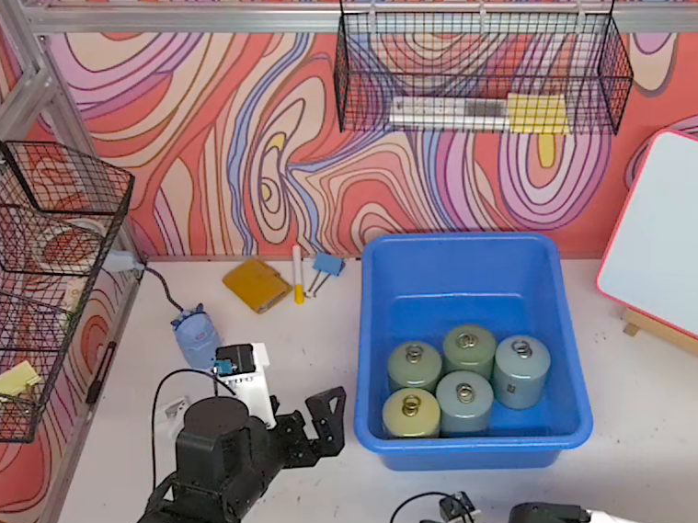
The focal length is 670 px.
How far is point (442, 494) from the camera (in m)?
0.661
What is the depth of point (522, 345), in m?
0.975
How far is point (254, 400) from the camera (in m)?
0.700
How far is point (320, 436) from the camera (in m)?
0.713
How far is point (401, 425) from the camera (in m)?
0.913
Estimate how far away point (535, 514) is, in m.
0.536
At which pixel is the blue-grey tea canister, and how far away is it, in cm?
(464, 399), 92.7 cm
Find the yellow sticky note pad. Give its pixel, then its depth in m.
(259, 287), 1.175 m
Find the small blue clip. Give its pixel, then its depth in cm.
(326, 264), 121.4 cm
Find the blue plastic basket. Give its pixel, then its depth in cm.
(413, 288), 114.8 cm
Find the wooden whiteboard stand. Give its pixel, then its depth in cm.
(635, 323), 108.0 cm
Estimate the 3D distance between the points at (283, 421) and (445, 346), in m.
0.357
